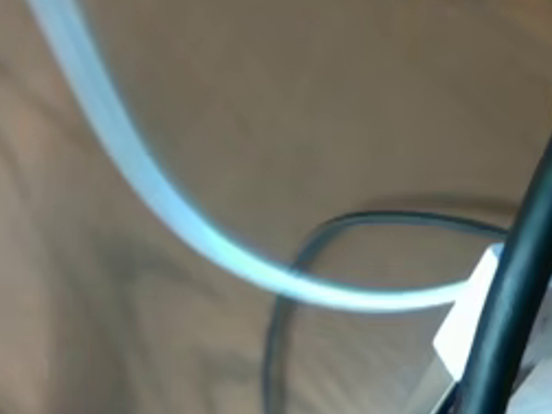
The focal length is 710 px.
[request] Pixel x=294, y=47 or pixel x=423, y=75: which one is nearer the camera? Tell me briefly.
[reply] Looking at pixel x=294, y=47 and pixel x=423, y=75, what sits nearer the lens is pixel x=423, y=75.
[request] If I'm looking through this camera, how far away is pixel x=16, y=60? Tell me briefly.
[reply] In this image, the depth of pixel x=16, y=60 is roughly 52.5 centimeters.
[request] nearer the camera? pixel x=141, y=347 or pixel x=79, y=119
Tell me briefly.
[reply] Between pixel x=79, y=119 and pixel x=141, y=347, the nearer to the camera turns out to be pixel x=141, y=347.
[request] Work out how far pixel x=44, y=257 is from the camera's viewpoint. Tell me briefly.
[reply] In camera coordinates, pixel x=44, y=257 has a depth of 47.6 centimeters.
[request] Pixel x=202, y=277 is how far from the camera? Tell me briefly.
[reply] Seen from the camera, pixel x=202, y=277 lies at a depth of 37.4 centimeters.
[request] Give me the direct distance from pixel x=79, y=119 to pixel x=294, y=47. Tell me briefly.
[reply] The direct distance between pixel x=79, y=119 and pixel x=294, y=47 works out to 17.3 centimeters.
[request] What's the distance between pixel x=44, y=257 and pixel x=202, y=277? Tell me briefly.
[reply] Measured point to point, pixel x=44, y=257 and pixel x=202, y=277 are 14.4 centimeters apart.
